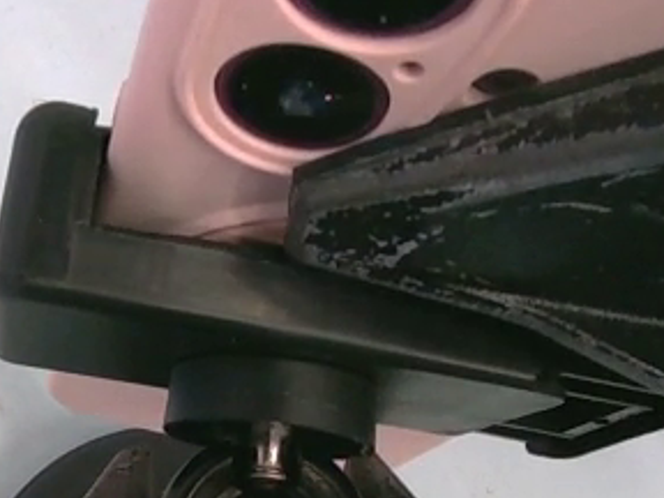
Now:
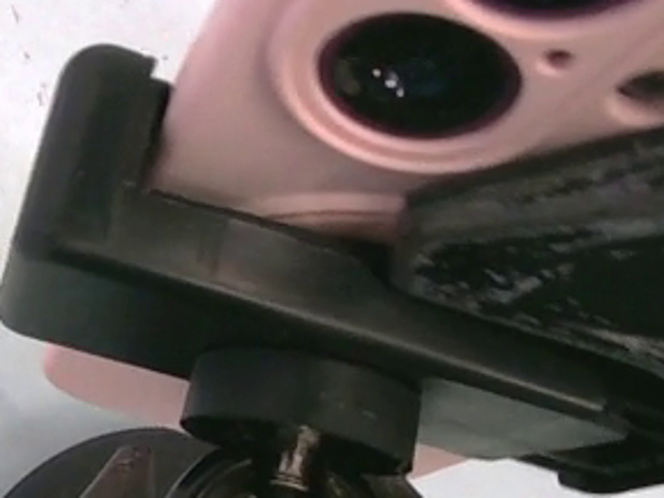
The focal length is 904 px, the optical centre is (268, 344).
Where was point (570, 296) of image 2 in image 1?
moved
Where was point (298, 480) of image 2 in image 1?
moved
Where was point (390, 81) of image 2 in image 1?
moved
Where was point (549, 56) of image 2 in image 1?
moved
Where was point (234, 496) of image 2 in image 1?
on the gripper
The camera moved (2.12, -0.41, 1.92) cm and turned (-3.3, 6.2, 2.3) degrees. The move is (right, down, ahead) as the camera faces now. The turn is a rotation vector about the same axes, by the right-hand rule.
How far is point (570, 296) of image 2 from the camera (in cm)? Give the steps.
In image 1: it moved, so can't triangulate
Depth by eye ≈ 8.1 cm
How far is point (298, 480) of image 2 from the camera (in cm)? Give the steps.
In image 1: it moved, so can't triangulate
Depth by eye ≈ 9.9 cm
